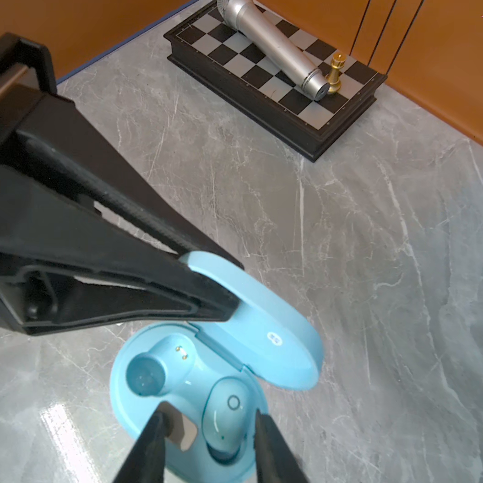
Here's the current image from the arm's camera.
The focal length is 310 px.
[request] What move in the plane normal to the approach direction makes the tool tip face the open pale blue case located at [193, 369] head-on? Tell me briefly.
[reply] Correction is 0.7cm to the left and 0.6cm up.
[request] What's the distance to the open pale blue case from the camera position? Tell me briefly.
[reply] I'd estimate 10.9cm.
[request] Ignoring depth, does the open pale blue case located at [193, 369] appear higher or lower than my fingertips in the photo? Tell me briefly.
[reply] The open pale blue case located at [193, 369] is higher in the photo.
